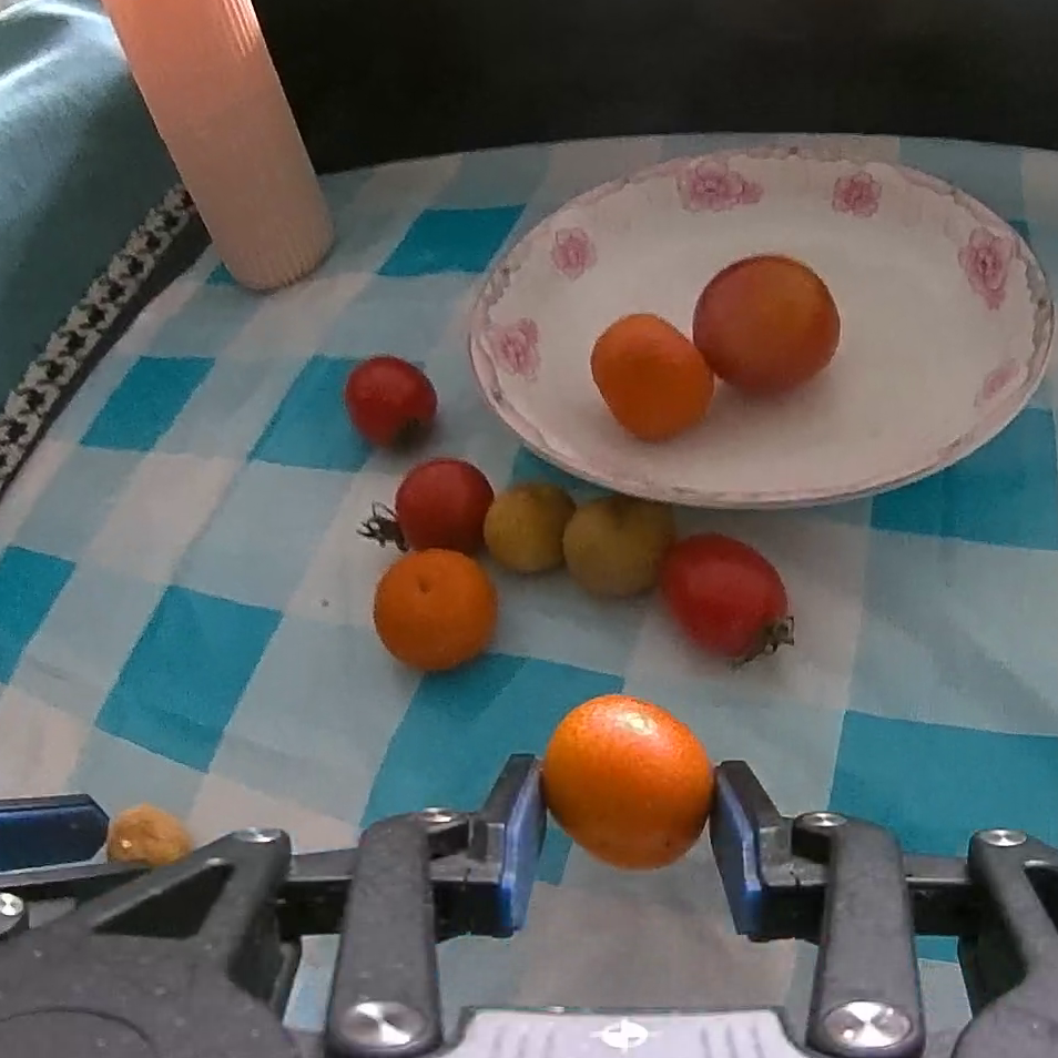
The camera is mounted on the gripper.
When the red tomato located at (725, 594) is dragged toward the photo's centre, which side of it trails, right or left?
Right.
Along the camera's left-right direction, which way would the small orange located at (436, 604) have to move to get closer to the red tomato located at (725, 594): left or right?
Right.
